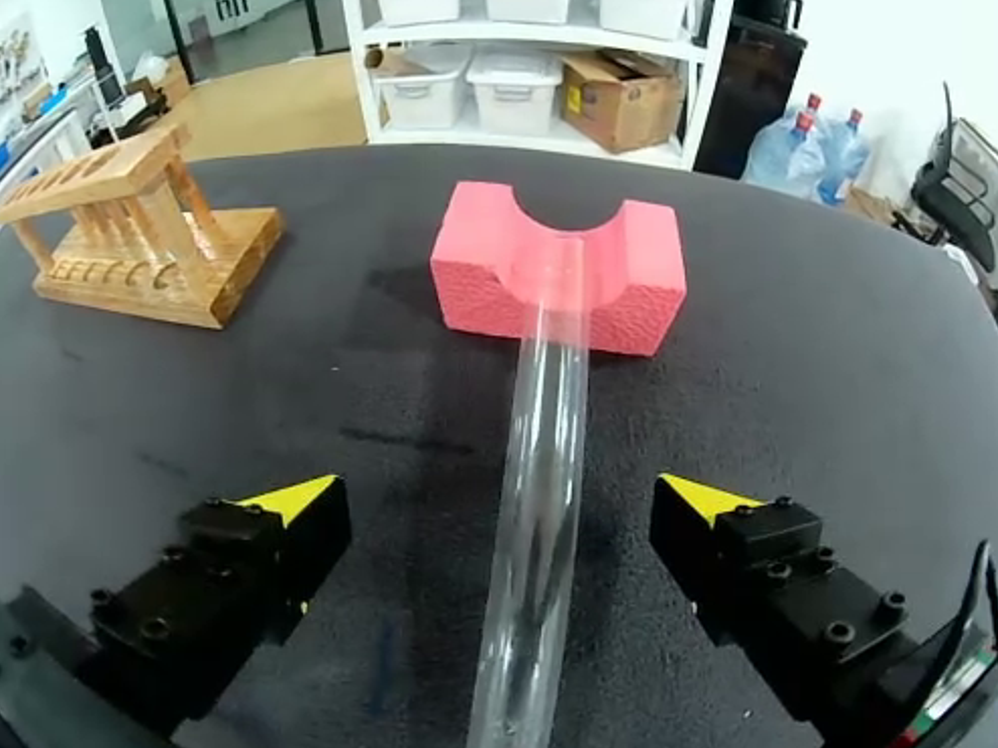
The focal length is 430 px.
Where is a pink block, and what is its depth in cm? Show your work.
Location: (485, 259)
Edge pixels: (434, 250), (686, 285)
Size in pixels = √((686 − 434)² + (285 − 250)²) = 254 px
Actual size ≈ 8.1 cm
Distance = focal length × actual size / size in pixels = 430 × 8.1 / 254 = 13.7 cm
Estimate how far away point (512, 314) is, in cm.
14.6
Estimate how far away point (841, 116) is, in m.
1.36
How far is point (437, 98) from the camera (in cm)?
128.6
